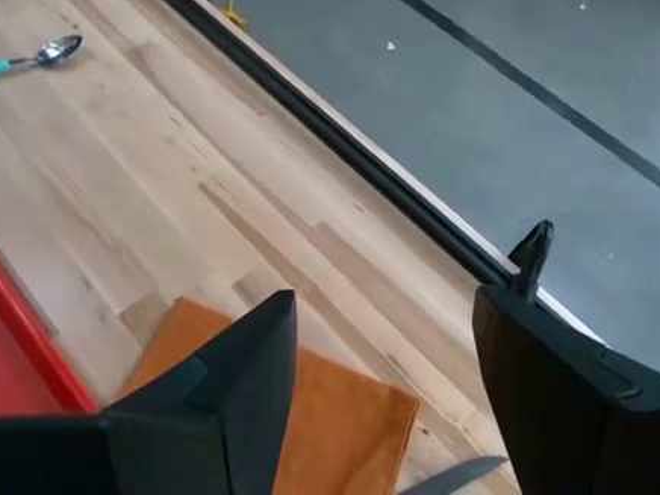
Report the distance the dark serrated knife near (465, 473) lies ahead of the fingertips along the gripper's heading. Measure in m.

Roughly 0.201 metres.

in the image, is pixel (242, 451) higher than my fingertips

No.

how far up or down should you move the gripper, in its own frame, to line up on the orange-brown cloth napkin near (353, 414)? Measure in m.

Move the gripper 0.234 metres down.

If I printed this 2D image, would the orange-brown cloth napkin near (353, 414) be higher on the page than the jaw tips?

No.

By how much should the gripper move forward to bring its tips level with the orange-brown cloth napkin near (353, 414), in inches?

Around 8.9 inches to go.

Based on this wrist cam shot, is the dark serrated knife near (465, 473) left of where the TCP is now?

no

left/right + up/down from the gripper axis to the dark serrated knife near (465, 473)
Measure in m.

Go 0.092 metres right and 0.271 metres down.

